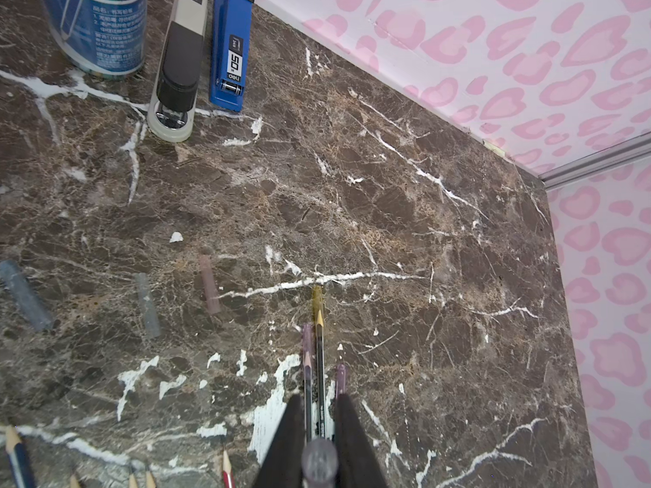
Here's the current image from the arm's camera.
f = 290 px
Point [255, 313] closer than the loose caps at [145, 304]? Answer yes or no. No.
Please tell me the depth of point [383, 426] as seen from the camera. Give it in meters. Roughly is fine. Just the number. 0.32
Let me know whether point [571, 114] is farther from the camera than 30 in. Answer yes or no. No.
